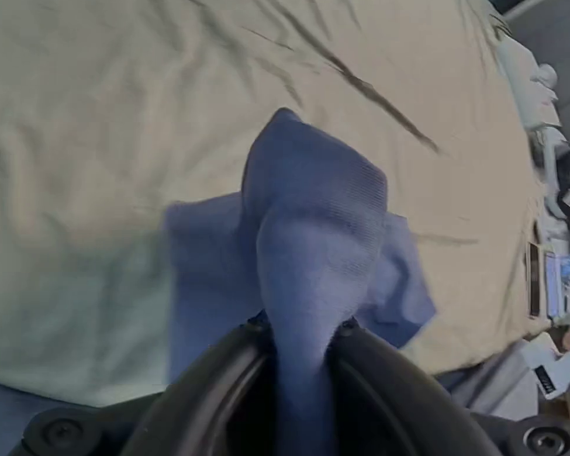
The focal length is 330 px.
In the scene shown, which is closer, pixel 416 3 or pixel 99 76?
pixel 99 76

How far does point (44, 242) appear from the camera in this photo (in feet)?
0.690

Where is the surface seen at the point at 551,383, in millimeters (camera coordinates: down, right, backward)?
(206, 302, -287)

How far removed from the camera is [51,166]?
21.9 centimetres

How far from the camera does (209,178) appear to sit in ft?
0.939

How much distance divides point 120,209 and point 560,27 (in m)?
1.369

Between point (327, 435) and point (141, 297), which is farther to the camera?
point (141, 297)

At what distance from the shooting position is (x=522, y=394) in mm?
441

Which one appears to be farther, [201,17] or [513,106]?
[513,106]

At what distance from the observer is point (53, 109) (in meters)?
0.223

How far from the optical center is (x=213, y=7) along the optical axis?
0.314 m

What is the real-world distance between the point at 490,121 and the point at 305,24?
489mm

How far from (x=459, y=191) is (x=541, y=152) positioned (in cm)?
47.3

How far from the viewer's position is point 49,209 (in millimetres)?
215

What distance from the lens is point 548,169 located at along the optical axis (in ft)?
2.189

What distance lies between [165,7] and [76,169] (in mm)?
196

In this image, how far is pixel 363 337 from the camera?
9.2cm

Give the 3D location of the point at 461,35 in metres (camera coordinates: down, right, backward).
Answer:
(-0.466, 0.439, -0.647)

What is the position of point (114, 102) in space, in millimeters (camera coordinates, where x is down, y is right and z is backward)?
(-101, -151, -251)

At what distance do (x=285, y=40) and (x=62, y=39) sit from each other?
25.3cm

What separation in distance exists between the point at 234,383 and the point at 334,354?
2.9 centimetres

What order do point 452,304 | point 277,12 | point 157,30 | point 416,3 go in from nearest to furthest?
point 157,30, point 277,12, point 452,304, point 416,3

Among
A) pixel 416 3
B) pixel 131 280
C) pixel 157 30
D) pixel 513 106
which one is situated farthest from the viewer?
pixel 513 106
